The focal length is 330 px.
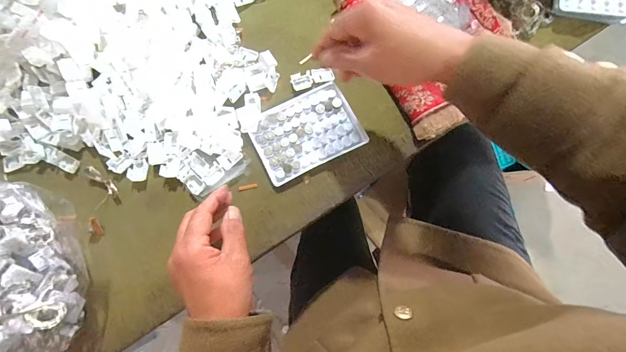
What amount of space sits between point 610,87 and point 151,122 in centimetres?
42.9

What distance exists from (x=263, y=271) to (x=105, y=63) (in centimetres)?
82.4

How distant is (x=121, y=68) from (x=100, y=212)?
0.176m

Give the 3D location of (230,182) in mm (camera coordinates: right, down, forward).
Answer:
(-100, 8, 399)

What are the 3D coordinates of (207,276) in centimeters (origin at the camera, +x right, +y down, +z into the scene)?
(-9.0, 8.5, 27.7)

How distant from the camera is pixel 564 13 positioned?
0.432 meters

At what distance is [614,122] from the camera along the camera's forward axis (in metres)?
0.224

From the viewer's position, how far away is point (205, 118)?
40.4 centimetres

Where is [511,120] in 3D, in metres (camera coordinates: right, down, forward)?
(0.152, -0.042, 0.256)

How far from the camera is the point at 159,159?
392mm

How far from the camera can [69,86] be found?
383 mm

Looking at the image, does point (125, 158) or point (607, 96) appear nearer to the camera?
point (607, 96)

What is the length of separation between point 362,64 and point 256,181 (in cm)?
18.8

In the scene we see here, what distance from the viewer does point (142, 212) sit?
1.271 feet

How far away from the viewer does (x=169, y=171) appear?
1.288 ft

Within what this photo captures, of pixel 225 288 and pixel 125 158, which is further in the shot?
pixel 125 158

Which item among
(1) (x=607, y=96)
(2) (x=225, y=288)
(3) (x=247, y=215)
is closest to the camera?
(1) (x=607, y=96)

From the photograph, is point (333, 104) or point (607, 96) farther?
point (333, 104)

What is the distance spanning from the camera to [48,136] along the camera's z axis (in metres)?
0.403

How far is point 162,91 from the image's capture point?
40.4 cm

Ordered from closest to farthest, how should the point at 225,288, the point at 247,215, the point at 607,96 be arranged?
1. the point at 607,96
2. the point at 225,288
3. the point at 247,215

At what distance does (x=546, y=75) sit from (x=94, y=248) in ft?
1.525

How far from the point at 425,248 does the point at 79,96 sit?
482 mm
